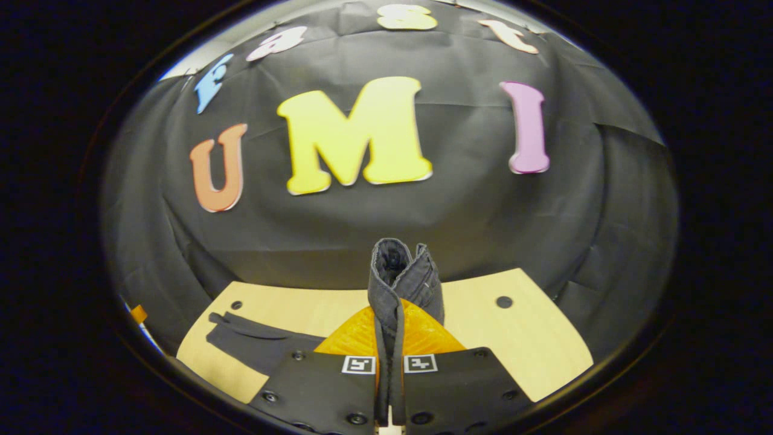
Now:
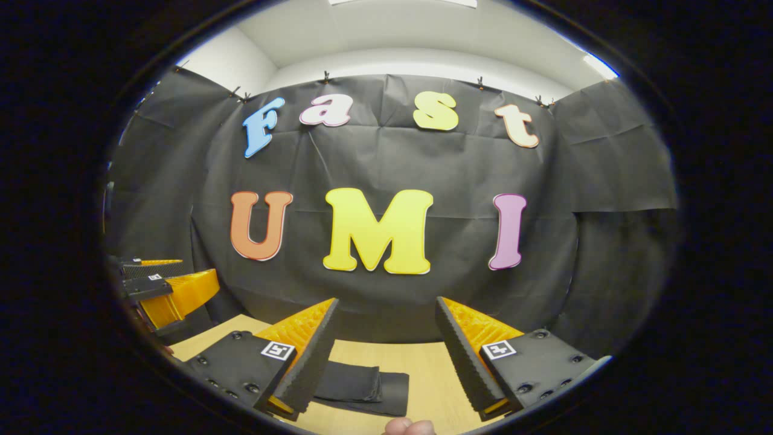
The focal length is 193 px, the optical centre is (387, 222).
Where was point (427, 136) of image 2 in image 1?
[400, 35]
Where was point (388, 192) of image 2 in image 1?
[356, 85]
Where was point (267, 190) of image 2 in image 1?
[220, 131]
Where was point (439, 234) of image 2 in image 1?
[437, 124]
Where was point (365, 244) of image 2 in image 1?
[335, 152]
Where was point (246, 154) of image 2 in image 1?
[199, 111]
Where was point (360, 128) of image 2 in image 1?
[316, 42]
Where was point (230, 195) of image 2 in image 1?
[189, 153]
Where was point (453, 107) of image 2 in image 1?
[427, 14]
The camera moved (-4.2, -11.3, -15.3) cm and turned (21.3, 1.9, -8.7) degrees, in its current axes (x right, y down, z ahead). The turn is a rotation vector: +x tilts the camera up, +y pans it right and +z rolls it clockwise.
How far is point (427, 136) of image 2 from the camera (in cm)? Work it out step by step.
In image 1: (400, 35)
Lens distortion: too large to triangulate
Depth by eye ≈ 61.8 cm
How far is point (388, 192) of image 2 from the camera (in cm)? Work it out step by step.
In image 1: (356, 85)
Lens distortion: too large to triangulate
Depth by eye ≈ 59.2 cm
